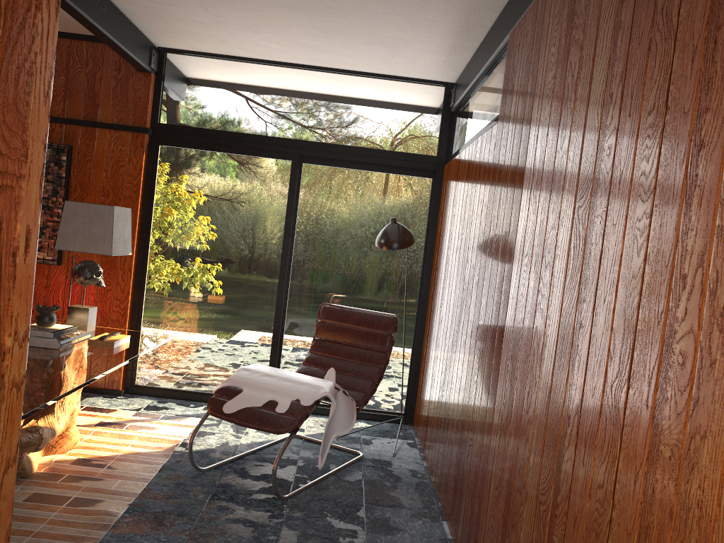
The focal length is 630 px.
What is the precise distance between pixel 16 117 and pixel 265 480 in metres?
2.81

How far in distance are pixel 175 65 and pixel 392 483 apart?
3298 mm

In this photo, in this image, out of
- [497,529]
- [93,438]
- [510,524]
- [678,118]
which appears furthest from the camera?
[93,438]

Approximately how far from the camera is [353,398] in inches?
150

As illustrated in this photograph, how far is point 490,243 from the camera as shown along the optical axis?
2834 mm

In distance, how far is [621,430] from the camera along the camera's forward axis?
1352 mm

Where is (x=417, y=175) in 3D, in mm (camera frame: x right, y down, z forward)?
(417, -721, 4716)

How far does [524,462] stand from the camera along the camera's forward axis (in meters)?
1.98

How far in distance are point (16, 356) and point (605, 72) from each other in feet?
5.04

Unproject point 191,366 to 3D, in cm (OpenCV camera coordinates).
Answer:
(-128, 71, 471)

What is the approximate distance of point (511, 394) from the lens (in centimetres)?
222

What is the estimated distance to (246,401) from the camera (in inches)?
129

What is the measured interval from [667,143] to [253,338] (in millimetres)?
3786

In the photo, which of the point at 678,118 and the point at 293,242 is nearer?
the point at 678,118

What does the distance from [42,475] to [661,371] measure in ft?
9.71

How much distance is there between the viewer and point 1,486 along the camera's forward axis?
3.16 feet

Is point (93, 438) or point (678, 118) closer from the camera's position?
point (678, 118)

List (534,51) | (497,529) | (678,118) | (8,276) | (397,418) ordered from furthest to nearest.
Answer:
(397,418) → (534,51) → (497,529) → (678,118) → (8,276)

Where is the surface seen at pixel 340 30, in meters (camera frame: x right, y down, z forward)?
(-0.13, -1.45, 3.77)

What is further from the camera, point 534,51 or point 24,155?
point 534,51

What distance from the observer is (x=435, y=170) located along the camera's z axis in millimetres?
4666

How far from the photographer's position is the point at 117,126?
4521 mm

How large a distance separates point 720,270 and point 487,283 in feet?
5.70
